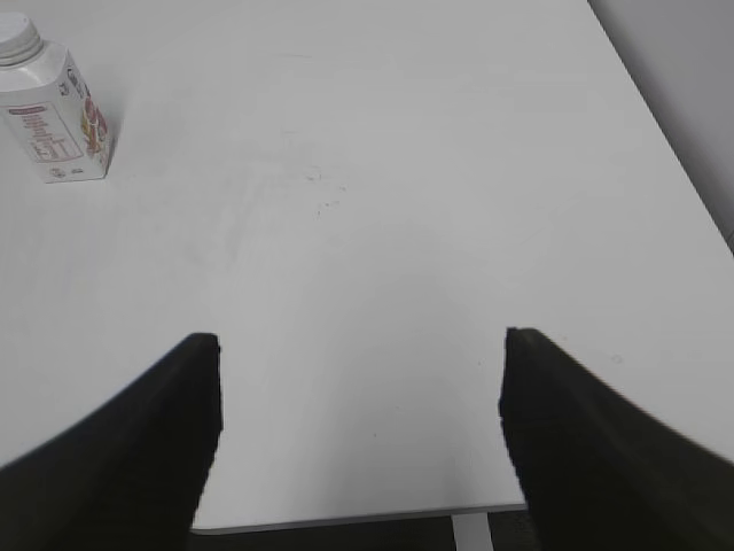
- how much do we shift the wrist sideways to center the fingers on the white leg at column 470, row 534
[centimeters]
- It's 6.3cm right.
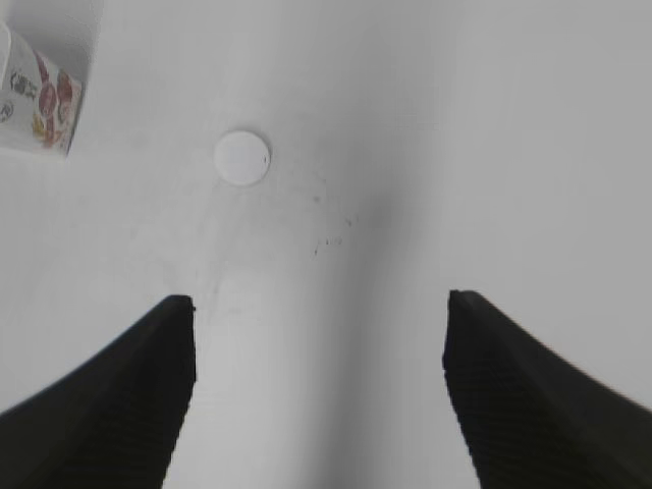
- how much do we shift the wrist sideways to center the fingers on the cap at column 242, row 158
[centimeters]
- It's 5.2cm left.
